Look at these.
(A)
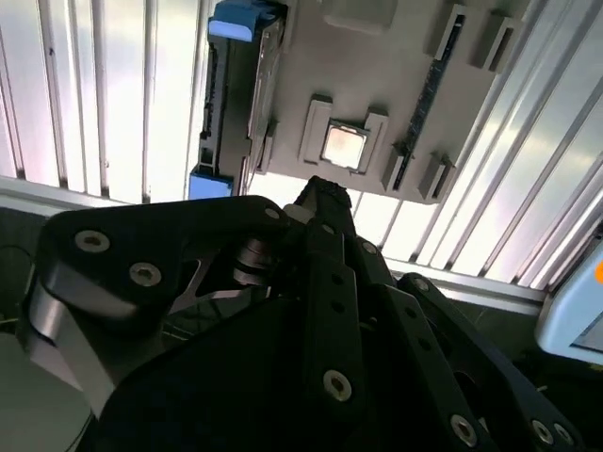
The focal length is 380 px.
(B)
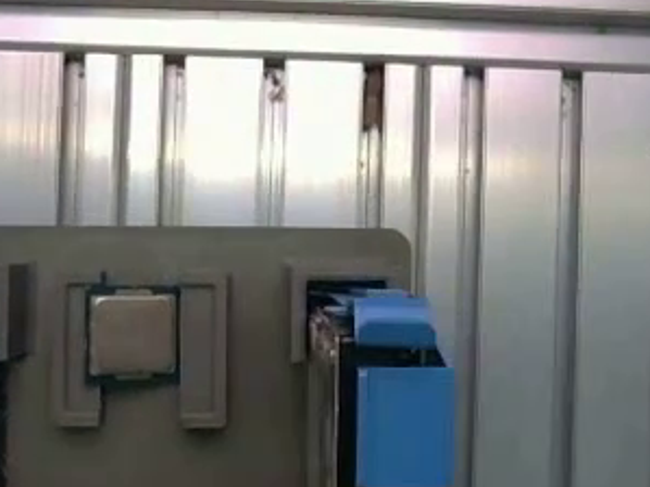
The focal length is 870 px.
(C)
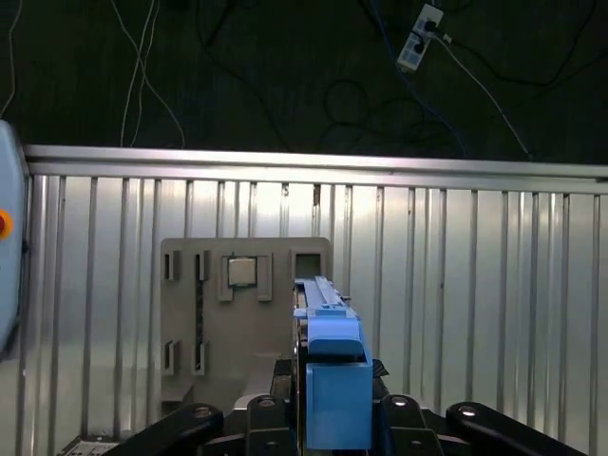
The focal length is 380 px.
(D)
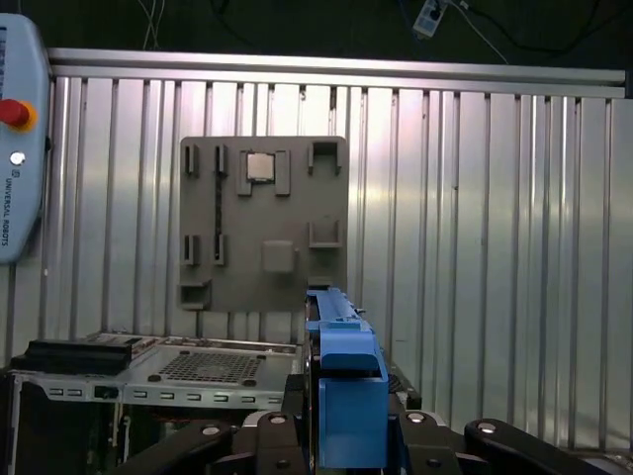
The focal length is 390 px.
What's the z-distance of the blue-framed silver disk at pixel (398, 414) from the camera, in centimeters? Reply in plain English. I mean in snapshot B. Around 18.4 cm.
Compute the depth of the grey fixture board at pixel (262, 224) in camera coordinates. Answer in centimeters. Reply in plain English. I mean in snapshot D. The depth is 48.9 cm.
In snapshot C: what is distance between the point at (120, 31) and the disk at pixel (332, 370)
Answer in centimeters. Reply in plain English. The distance is about 156.5 cm.
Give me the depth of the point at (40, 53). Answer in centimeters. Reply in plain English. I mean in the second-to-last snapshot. Maybe 132.4 cm.
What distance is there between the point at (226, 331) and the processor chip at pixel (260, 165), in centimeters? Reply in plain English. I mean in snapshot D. Around 21.1 cm, point to point.
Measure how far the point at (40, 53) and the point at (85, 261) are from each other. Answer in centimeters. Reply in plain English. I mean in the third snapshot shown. ~127.1 cm
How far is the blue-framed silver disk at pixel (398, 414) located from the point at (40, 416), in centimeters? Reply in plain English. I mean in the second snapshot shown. ~19.3 cm
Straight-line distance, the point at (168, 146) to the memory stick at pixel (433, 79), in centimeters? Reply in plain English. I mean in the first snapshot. About 23.1 cm.
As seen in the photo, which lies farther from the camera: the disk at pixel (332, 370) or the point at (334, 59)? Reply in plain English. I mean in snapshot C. The point at (334, 59) is further away.
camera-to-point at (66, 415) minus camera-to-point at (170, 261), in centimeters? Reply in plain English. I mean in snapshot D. Looks like -8.7 cm.
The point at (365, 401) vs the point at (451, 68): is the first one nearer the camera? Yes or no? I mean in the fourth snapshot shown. yes
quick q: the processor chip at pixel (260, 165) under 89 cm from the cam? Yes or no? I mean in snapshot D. yes
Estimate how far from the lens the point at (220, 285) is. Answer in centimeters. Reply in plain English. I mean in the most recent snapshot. 48.6 cm or so.
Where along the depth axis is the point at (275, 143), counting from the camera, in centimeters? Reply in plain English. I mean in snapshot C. Roughly 132.6 cm.
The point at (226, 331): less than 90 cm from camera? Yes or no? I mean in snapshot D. yes
